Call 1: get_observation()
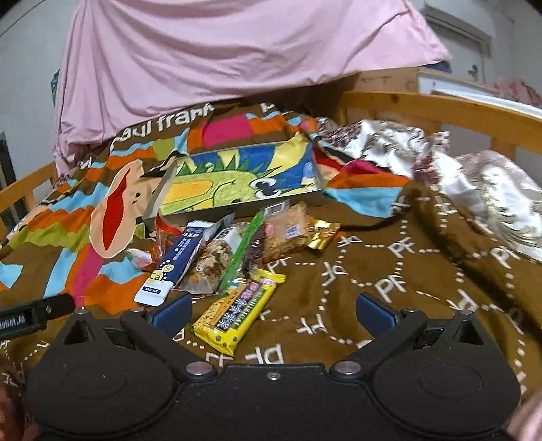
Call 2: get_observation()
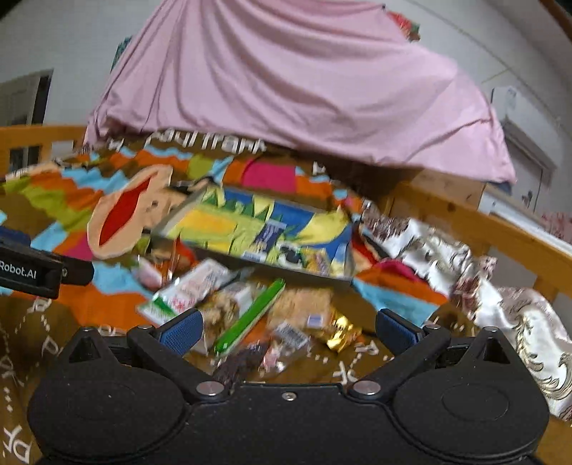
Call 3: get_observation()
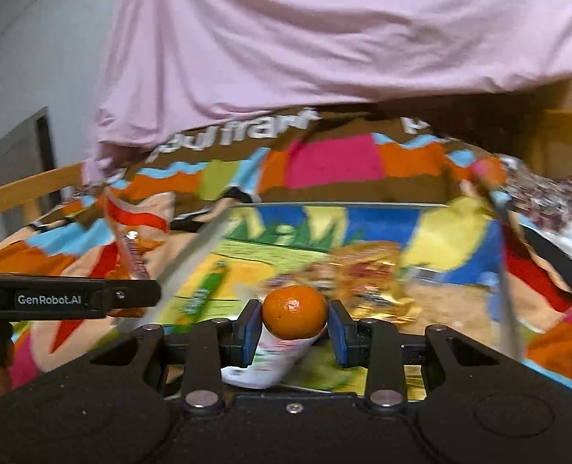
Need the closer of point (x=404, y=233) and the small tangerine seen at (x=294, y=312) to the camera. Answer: small tangerine seen at (x=294, y=312)
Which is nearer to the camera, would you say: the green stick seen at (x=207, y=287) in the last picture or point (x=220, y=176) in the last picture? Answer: green stick seen at (x=207, y=287) in the last picture
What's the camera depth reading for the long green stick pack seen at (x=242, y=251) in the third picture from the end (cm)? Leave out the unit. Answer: 32.5
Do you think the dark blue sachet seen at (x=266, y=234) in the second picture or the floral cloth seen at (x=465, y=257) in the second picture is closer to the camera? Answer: floral cloth
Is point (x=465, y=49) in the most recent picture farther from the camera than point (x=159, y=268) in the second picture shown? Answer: yes
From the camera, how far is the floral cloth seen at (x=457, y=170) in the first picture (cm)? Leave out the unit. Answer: 28.1
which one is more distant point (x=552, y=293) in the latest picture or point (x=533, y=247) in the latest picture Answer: point (x=533, y=247) in the latest picture
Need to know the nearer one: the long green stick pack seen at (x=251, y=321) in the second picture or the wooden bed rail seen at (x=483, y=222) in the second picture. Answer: long green stick pack
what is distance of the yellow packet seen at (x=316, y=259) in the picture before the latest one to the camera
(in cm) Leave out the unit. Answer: 48.5
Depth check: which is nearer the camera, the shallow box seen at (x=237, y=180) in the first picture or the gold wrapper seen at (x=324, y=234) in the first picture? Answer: gold wrapper
